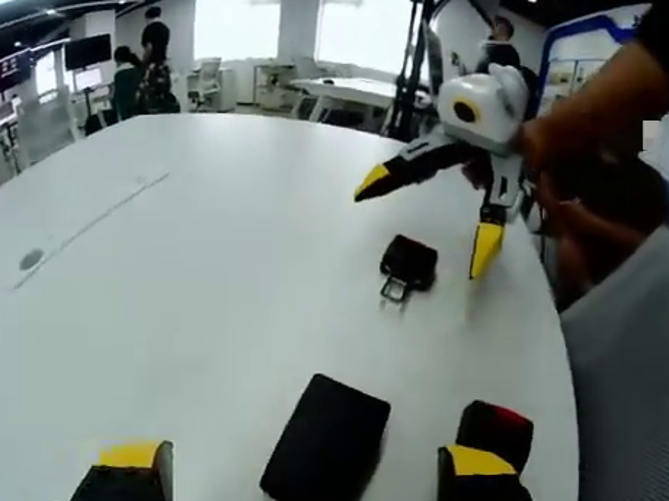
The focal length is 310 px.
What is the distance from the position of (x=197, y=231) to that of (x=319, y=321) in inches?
6.74

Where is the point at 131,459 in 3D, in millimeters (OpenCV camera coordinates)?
(-64, 65, 65)

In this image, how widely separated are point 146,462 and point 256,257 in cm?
22.5

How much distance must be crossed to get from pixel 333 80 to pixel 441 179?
2.015 metres

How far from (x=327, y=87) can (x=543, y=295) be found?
1844 mm

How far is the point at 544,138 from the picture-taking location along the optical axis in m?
0.246

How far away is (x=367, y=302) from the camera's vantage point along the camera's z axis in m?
0.256

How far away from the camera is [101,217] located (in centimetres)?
31.6

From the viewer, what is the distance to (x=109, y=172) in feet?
1.421

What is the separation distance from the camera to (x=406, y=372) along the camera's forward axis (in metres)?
0.205

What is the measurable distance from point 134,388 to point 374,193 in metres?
0.283

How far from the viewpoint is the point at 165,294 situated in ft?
0.754

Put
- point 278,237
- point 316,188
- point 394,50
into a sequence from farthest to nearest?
point 394,50
point 316,188
point 278,237

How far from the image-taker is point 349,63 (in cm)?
354.7

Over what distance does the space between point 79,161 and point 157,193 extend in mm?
363

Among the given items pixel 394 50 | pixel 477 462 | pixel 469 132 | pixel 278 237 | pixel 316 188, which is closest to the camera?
pixel 477 462

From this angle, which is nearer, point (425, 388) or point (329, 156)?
point (425, 388)

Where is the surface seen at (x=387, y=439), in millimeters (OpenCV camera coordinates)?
(36, 114, 162)

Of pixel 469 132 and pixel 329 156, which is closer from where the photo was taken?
pixel 469 132

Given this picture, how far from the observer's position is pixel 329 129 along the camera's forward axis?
2.297 feet

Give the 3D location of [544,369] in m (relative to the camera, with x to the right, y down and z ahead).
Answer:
(0.200, 0.099, 0.223)

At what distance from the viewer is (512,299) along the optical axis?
29.3 cm

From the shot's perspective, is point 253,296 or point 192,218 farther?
point 192,218
